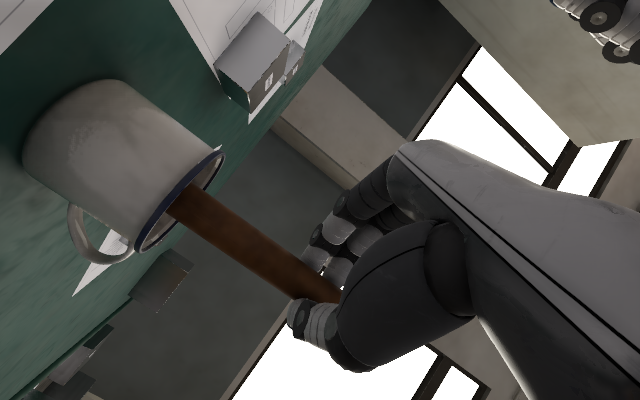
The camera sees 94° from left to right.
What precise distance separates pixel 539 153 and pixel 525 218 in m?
3.441

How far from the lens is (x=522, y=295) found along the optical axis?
0.071 m

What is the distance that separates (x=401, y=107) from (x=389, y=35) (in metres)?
0.573

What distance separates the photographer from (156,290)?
988 millimetres

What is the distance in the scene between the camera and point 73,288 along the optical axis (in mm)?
420

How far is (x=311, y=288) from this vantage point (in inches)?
8.64

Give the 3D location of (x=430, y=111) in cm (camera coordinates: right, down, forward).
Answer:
(90.9, -72.8, 245.6)

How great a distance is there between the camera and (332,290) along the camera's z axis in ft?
0.745

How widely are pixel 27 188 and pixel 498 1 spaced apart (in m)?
1.937

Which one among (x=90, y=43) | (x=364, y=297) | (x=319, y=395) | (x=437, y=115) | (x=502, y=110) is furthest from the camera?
(x=502, y=110)

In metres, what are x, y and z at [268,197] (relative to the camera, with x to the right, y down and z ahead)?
(-0.368, -0.018, 2.131)

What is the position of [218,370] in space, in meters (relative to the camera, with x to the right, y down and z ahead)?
(-0.695, 1.168, 2.045)

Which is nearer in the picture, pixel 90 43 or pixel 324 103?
pixel 90 43

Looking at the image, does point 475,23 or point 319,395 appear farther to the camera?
point 319,395

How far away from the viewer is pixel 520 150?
2.774 meters

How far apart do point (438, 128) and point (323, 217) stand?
1.285 m

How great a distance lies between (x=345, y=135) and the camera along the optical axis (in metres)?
1.855

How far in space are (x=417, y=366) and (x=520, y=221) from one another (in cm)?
290.0

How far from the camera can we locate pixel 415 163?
0.139 meters

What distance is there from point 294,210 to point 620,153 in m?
3.389

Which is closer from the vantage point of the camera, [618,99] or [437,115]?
[618,99]

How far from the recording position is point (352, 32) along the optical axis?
2.290m

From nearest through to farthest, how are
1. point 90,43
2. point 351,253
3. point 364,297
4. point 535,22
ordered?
point 364,297 → point 90,43 → point 351,253 → point 535,22
